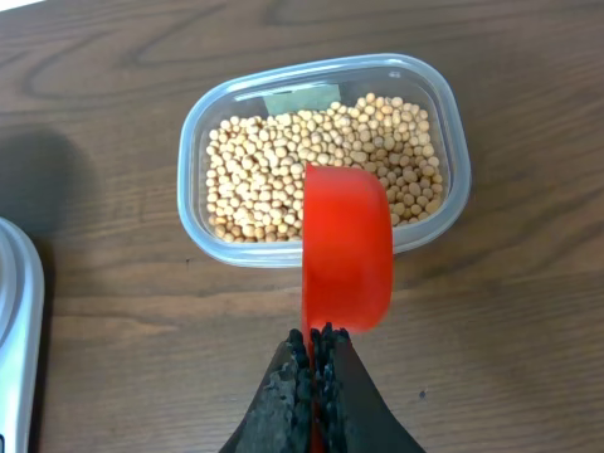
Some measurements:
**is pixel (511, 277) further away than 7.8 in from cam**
yes

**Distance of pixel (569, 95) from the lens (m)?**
0.291 m

